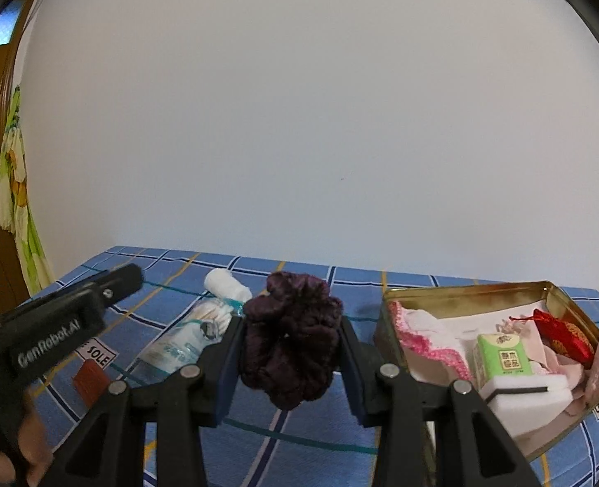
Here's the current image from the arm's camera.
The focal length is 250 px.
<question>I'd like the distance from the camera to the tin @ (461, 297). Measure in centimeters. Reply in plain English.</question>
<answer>The camera is 24.3 centimetres from the tin @ (461, 297).</answer>
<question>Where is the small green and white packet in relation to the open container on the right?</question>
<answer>The green and white packet is in the open container.</answer>
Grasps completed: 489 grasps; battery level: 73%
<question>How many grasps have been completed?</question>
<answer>489 grasps have been completed.</answer>
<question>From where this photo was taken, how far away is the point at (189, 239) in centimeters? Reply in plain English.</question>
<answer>Roughly 44.9 centimetres.</answer>
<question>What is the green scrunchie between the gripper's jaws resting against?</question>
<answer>The scrunchie between the jaws is dark purple, not green, and it is held by the jaws themselves.</answer>
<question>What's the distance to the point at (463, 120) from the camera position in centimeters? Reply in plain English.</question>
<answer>Estimated at 26.5 centimetres.</answer>
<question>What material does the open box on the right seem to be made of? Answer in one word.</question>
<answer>Metal</answer>
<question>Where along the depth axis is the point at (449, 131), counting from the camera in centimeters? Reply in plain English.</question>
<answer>27.9 centimetres or so.</answer>
